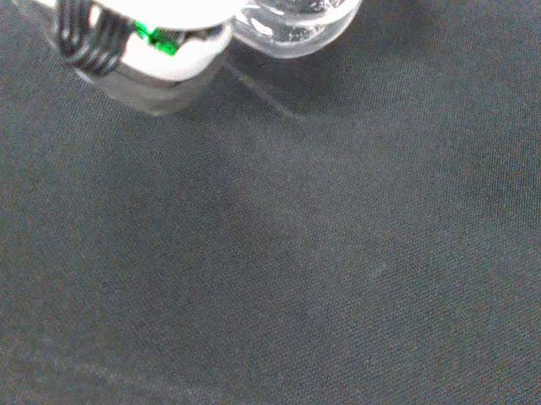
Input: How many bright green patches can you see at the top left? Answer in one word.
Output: One
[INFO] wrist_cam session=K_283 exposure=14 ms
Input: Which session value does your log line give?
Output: The session value is K_283.
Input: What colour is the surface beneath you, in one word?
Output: Black
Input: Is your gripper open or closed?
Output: Can't tell from this view
Input: Estimate how far from the lens the spot at pixel (96,271) is.
Output: The distance between the lens and the spot at pixel (96,271) is 12.1 centimeters.
